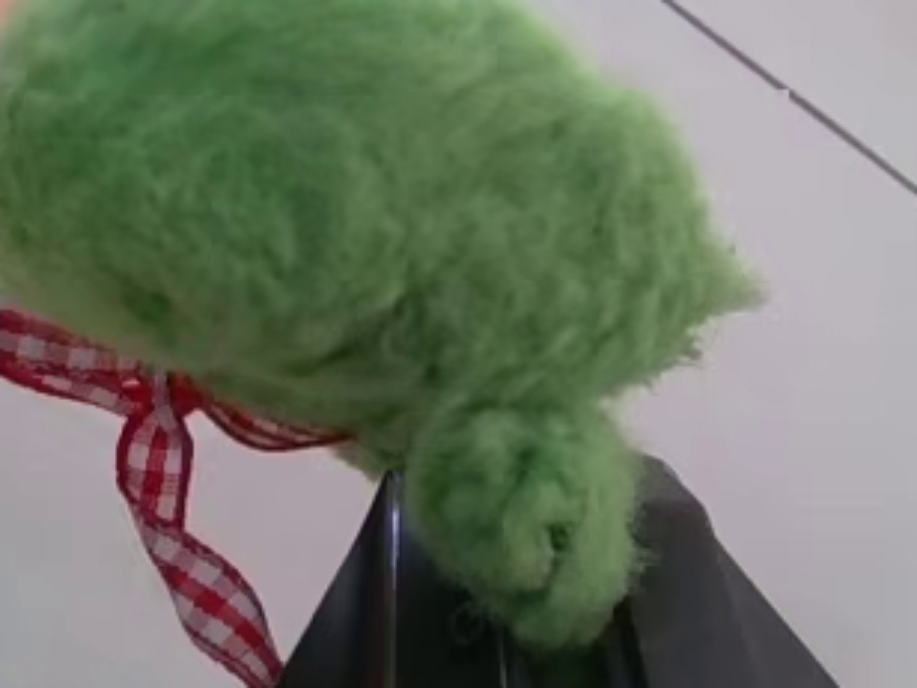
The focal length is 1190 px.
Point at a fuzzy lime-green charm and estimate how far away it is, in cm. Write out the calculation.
Pixel: (323, 174)
Opposite edges: (247, 409), (515, 0)
Apparent size = √((515 − 247)² + (409 − 0)²) = 489 px
Physical size ≈ 3.0 cm
Depth = focal length × physical size / apparent size = 1190 × 3.0 / 489 = 7.3 cm
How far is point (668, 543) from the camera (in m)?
0.076
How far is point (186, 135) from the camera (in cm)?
6.6
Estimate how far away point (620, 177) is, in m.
0.073
